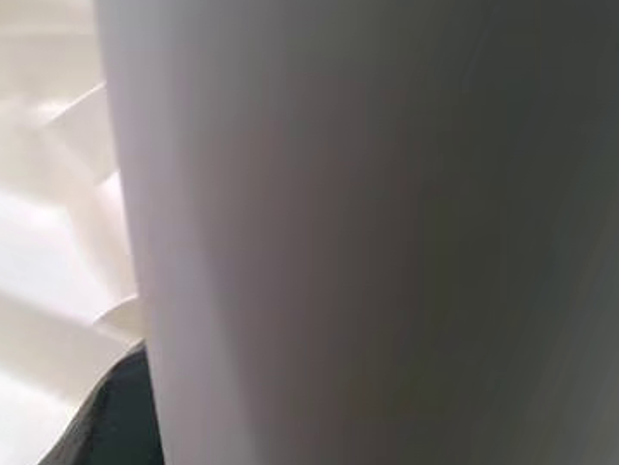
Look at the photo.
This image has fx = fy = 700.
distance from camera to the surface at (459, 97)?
Roughly 44mm
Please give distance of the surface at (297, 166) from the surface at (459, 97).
Roughly 11mm
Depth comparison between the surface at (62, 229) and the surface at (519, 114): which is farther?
The surface at (62, 229)
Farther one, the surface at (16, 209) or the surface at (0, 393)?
The surface at (16, 209)
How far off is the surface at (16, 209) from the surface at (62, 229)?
Roughly 20mm
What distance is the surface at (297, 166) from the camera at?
Roughly 47mm
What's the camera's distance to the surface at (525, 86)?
Roughly 44mm
